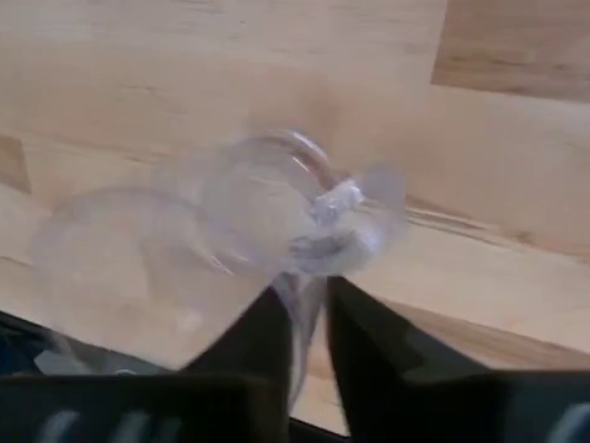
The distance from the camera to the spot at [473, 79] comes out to 12.7 cm.
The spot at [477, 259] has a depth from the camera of 15.2 cm.
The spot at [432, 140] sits 13.9 cm from the camera.
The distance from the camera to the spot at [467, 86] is 12.9 cm.
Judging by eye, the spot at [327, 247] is 16.9 cm from the camera.
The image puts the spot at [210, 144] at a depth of 16.4 cm.
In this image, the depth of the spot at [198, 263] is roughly 19.4 cm.
